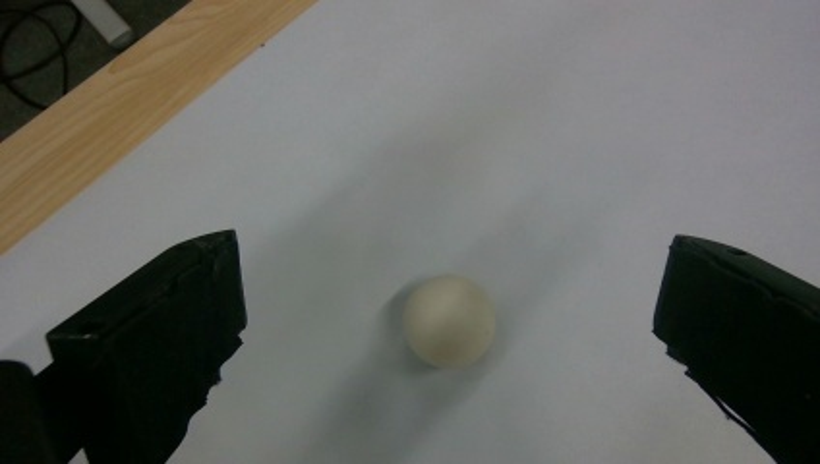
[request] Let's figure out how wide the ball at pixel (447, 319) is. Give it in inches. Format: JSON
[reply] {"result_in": 1.6}
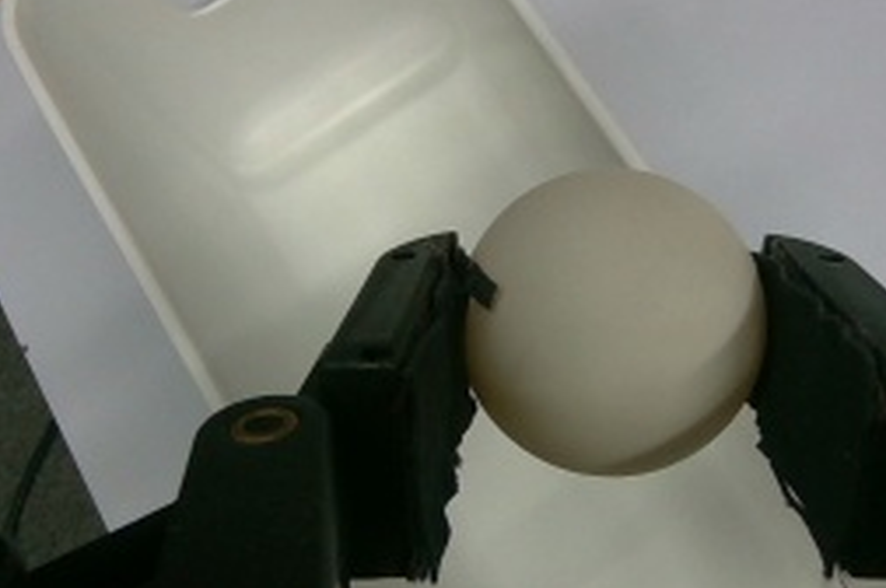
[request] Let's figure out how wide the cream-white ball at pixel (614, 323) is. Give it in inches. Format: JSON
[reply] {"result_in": 1.5}
